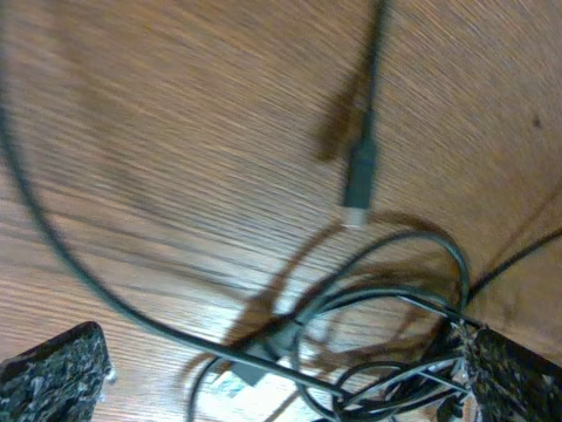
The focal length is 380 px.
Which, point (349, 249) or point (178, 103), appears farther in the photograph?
point (349, 249)

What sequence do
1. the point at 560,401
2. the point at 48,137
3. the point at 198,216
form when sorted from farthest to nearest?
1. the point at 198,216
2. the point at 48,137
3. the point at 560,401

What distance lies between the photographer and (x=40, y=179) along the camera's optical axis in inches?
4.69

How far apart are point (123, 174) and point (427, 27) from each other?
0.12 m

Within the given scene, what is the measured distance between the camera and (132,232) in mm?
133

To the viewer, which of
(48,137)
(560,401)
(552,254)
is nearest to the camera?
(560,401)

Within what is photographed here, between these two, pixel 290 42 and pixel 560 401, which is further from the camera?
pixel 290 42

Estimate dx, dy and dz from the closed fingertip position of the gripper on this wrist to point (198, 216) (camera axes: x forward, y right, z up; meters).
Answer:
(0.042, -0.032, 0.032)

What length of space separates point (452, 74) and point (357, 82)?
39mm

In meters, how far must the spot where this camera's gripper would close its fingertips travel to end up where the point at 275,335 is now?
0.07

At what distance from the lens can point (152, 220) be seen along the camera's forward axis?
0.437ft

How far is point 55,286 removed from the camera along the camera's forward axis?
0.13 m

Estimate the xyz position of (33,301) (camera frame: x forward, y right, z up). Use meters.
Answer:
(0.134, -0.086, -0.031)

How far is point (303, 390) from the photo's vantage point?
0.18m

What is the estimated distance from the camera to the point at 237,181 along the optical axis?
135 mm

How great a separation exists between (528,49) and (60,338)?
7.15 inches

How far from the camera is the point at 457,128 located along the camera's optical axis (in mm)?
151

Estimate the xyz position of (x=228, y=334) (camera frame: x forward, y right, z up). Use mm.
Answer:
(162, -22, -52)

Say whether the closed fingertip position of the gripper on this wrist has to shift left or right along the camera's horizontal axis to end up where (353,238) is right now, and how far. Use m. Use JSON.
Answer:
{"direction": "right", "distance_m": 0.028}

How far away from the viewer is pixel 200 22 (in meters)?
0.11

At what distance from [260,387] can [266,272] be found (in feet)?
0.21

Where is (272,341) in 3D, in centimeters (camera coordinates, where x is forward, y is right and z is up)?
(16.6, -0.4, -5.7)

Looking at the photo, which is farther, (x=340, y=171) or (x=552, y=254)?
(x=552, y=254)

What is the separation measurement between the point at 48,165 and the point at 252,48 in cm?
7.2

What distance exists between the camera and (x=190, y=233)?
13.9 cm

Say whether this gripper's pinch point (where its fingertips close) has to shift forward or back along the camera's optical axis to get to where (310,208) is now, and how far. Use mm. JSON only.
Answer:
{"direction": "forward", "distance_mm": 53}

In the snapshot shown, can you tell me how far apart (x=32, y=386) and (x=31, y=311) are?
7.7 centimetres
